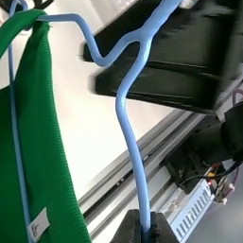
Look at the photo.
In camera coordinates, the spot at pixel (162, 178) has a depth of 55.2 centimeters.
The camera's distance to the spot at pixel (4, 69) comes out to 43.2 centimeters.
The spot at pixel (22, 5) is at a depth of 44.9 centimeters.
In camera coordinates, the spot at pixel (195, 229) has a depth of 57.0 centimeters.
Measured from the camera, the spot at pixel (213, 222) is 60.9 centimeters away.
The range from the camera to the spot at pixel (154, 240) is 9.8 centimeters.
Looking through the camera, the spot at pixel (184, 61) is about 23.2 centimeters away.
The Euclidean distance from the spot at pixel (184, 61) to the spot at pixel (162, 178) measures 34.4 centimeters.
